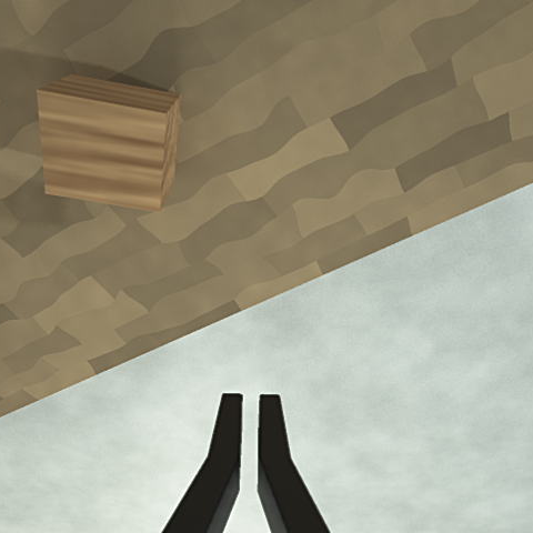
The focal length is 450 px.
the block at (108, 141) lateral offset from the fingertips: Left: 5 cm
point (137, 203) lateral offset from the fingertips: Left: 4 cm
point (493, 161) lateral offset from the fingertips: Right: 10 cm
